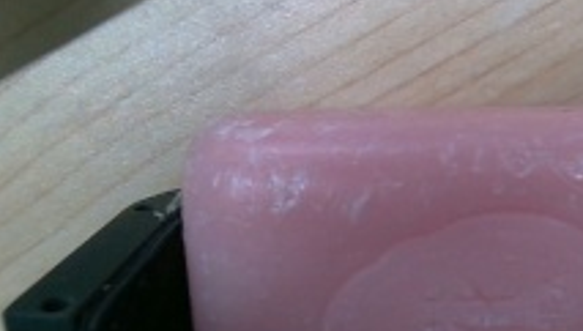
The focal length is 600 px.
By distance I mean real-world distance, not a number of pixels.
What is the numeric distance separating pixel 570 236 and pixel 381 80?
4.3 centimetres

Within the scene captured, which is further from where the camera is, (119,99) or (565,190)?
(119,99)

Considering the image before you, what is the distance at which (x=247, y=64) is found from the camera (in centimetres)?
9.9

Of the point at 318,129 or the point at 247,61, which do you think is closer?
the point at 318,129

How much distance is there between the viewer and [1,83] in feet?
0.353

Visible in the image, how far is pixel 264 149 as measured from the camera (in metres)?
0.069

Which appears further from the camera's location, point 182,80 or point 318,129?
point 182,80

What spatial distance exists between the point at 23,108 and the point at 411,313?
2.93 inches

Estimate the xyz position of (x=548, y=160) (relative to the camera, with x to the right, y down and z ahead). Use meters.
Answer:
(0.028, -0.001, 0.061)

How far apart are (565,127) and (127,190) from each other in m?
0.073

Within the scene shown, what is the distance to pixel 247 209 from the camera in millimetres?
70

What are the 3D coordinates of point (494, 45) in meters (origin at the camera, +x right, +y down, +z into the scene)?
(0.032, -0.019, 0.090)

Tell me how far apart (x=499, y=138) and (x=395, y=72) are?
0.034 meters

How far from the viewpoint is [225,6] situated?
0.098 m

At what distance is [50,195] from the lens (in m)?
0.109

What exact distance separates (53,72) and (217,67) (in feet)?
0.088

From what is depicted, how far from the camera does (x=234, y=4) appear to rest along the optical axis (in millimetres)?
98

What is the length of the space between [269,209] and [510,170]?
0.027 meters

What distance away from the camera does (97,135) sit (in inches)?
4.16

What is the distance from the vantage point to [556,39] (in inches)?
3.47

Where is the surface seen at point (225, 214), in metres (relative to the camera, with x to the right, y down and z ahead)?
(-0.007, 0.006, 0.071)
